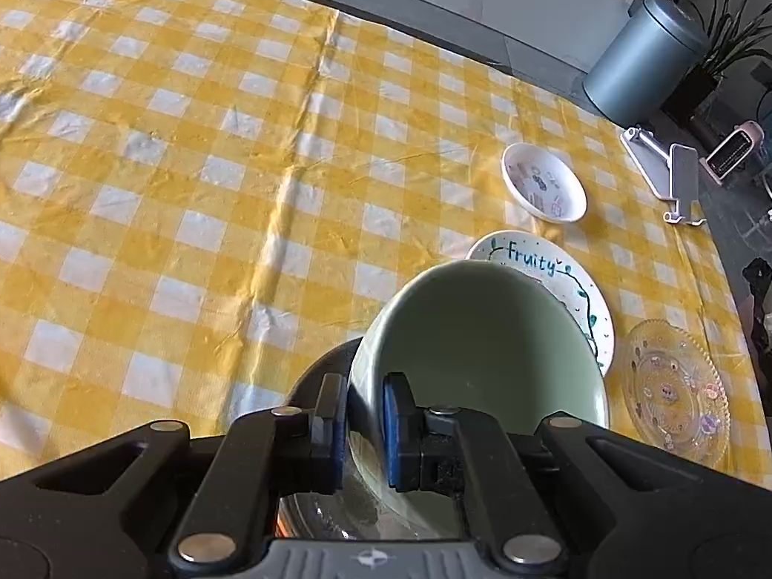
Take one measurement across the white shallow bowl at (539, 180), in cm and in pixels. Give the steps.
Actual size ≈ 9.6 cm
Edge pixels: (507, 148), (578, 219)
Size in pixels = sqrt((578 - 507)^2 + (219 - 148)^2) = 100 px
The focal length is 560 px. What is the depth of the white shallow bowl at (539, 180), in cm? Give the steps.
Distance from the camera = focal length * actual size / size in pixels = 560 * 9.6 / 100 = 53.8 cm
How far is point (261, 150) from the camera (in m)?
0.409
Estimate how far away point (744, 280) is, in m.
1.379
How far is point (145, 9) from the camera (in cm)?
46.1
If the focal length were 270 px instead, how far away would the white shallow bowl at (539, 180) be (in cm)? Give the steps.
Distance from the camera = focal length * actual size / size in pixels = 270 * 9.6 / 100 = 25.9 cm
